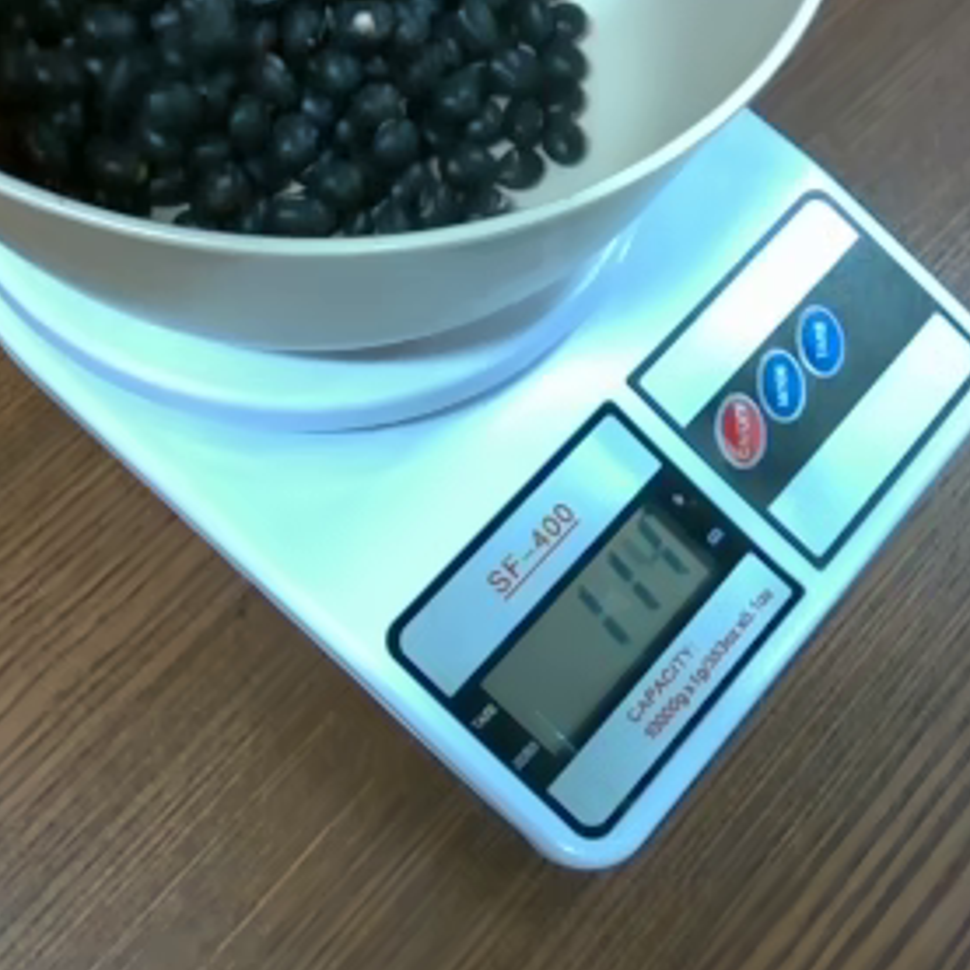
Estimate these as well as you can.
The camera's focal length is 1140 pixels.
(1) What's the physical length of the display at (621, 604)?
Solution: 49 mm, roughly.
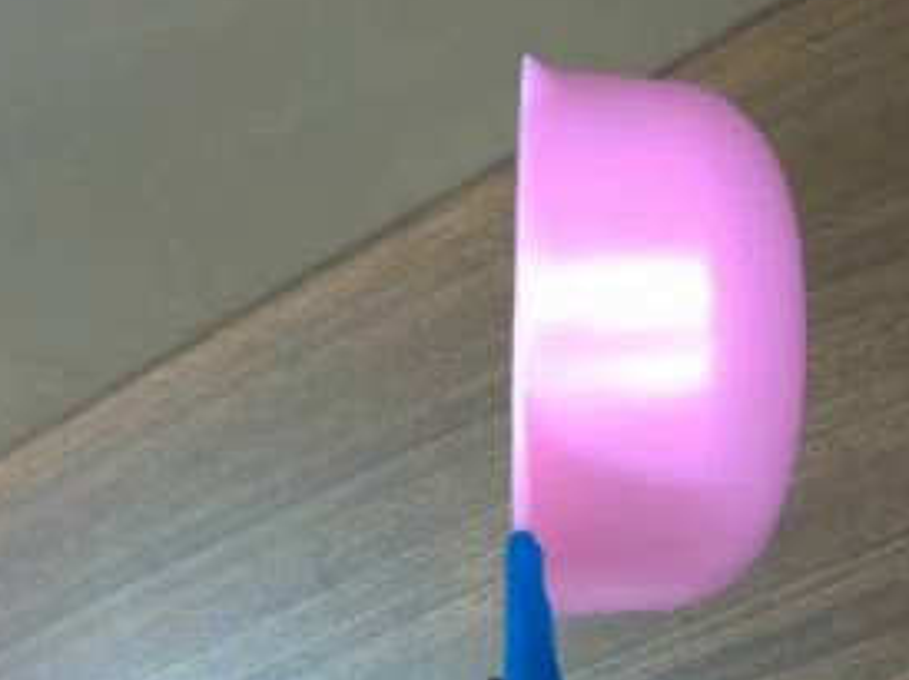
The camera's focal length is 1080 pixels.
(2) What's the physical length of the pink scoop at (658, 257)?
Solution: 58 mm, roughly.
